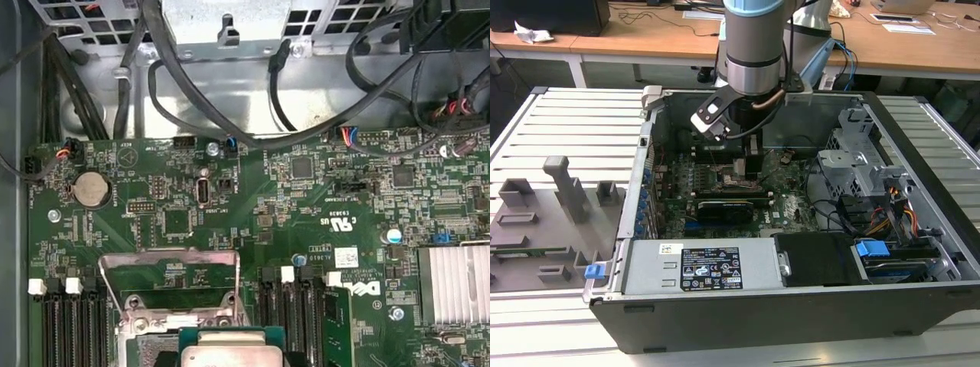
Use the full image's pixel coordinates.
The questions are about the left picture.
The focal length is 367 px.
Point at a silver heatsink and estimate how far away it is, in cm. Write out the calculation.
Location: (462, 284)
Edges: (461, 247), (462, 323)
Size in pixels = √((462 − 461)² + (323 − 247)²) = 76 px
Actual size ≈ 4.1 cm
Distance = focal length × actual size ÷ size in pixels = 367 × 4.1 ÷ 76 = 19.8 cm
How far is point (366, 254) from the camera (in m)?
0.208
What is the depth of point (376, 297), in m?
0.206
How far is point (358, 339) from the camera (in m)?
0.205
